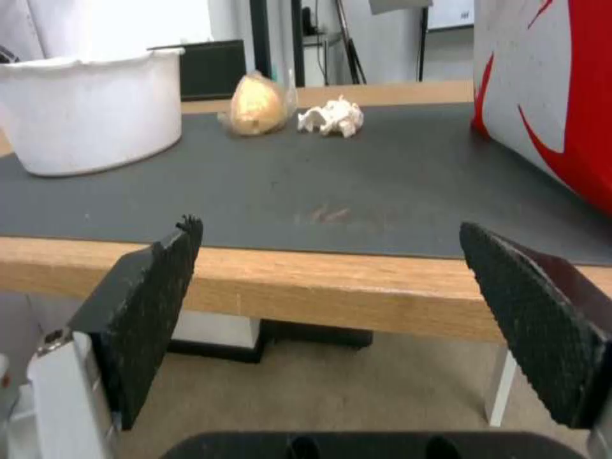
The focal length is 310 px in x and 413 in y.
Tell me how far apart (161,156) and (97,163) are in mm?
75

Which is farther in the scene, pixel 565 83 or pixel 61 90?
pixel 61 90

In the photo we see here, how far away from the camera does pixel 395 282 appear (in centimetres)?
19.3

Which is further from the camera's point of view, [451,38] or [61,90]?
[451,38]

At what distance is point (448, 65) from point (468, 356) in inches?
85.18

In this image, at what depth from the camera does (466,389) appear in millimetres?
1052

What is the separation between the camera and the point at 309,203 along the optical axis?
0.28m

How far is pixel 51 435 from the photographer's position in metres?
0.06

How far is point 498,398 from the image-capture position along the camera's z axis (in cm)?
93.4

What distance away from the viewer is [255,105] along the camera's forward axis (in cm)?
43.0

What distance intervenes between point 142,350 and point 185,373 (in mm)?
1245

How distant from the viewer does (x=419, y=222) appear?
0.787ft

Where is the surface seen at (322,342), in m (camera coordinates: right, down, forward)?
(0.067, 0.346, 1.254)

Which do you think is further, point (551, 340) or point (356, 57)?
point (356, 57)

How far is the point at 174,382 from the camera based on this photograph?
116.3 centimetres

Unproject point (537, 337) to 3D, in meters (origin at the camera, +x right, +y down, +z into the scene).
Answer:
(0.062, 0.022, 0.084)

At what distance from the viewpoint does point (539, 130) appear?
233mm

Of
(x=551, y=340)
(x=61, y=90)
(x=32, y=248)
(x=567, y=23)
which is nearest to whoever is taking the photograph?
(x=551, y=340)

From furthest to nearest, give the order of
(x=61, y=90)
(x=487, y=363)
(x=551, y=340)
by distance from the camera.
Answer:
(x=487, y=363) → (x=61, y=90) → (x=551, y=340)

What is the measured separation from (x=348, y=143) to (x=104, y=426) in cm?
36.6

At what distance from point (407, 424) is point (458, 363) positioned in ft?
0.96

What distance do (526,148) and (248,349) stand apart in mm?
1087

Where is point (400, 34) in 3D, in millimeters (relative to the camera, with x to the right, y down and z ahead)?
(810, -1240, 2665)
